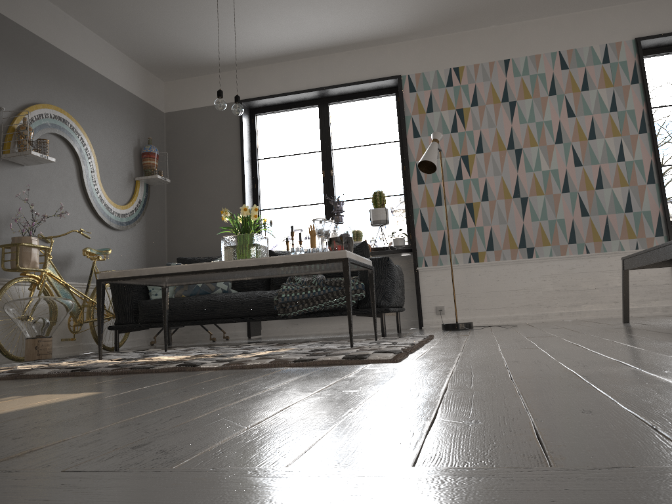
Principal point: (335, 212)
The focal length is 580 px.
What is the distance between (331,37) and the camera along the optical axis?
597cm

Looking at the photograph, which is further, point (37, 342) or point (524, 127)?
point (524, 127)

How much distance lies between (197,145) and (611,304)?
15.0ft

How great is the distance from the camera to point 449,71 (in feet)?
19.7

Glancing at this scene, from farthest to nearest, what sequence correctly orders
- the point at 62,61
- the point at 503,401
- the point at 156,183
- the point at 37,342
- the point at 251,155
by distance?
the point at 251,155 → the point at 156,183 → the point at 62,61 → the point at 37,342 → the point at 503,401

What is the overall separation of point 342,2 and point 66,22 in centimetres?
249

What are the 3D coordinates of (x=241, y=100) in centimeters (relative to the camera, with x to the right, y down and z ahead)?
(-105, -125, 650)

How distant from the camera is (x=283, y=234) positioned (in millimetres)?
38998

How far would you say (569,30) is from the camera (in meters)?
5.78

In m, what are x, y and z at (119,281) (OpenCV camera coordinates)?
(-1.27, 0.41, 3.40)

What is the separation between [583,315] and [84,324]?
4.45 m

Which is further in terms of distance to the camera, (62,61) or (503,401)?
(62,61)

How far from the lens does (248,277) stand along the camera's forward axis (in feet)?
12.3

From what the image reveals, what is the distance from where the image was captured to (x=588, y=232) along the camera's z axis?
5.45m

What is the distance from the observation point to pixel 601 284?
17.5ft

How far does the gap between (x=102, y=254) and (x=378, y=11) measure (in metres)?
3.35

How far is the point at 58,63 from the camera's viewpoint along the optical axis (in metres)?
5.04

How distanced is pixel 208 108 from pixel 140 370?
467 cm

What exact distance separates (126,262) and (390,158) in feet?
108

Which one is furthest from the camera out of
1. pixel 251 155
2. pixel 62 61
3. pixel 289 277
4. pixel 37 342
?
pixel 251 155

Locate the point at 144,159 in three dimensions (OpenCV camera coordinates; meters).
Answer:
(-2.01, -0.55, 6.08)

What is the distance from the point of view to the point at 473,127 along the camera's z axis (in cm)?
586

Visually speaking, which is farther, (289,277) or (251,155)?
(251,155)
